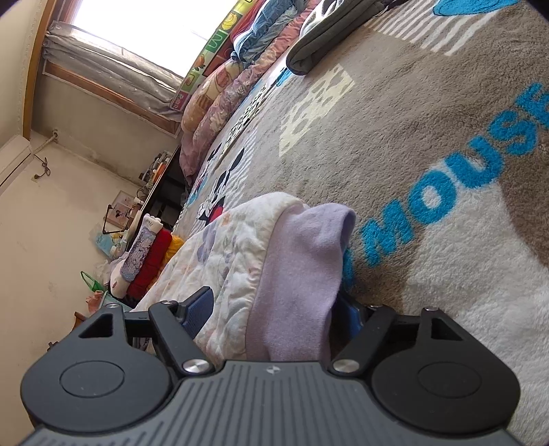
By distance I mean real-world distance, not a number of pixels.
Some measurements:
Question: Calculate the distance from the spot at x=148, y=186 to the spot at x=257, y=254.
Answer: Approximately 205.6 centimetres.

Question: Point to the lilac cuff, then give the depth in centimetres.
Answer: x=305, y=271, 11.4 centimetres

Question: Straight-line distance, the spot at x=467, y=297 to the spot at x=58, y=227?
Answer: Approximately 224.1 centimetres.

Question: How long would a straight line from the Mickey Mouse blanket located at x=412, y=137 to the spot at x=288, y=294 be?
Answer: Approximately 12.2 centimetres.

